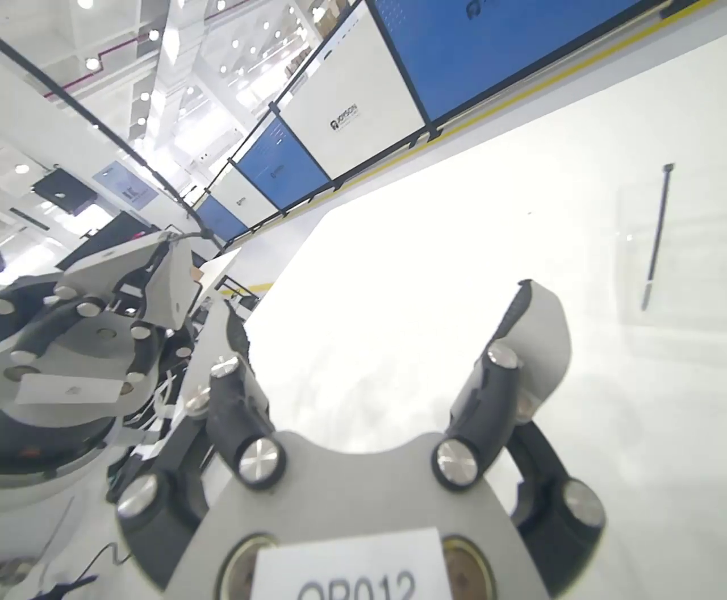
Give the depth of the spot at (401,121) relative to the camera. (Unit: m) 2.228
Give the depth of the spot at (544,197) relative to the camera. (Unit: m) 0.287
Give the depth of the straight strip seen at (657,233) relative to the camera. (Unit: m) 0.195
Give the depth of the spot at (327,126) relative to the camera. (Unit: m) 2.452
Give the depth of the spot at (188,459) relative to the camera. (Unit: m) 0.068
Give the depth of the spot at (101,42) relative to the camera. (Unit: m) 3.172
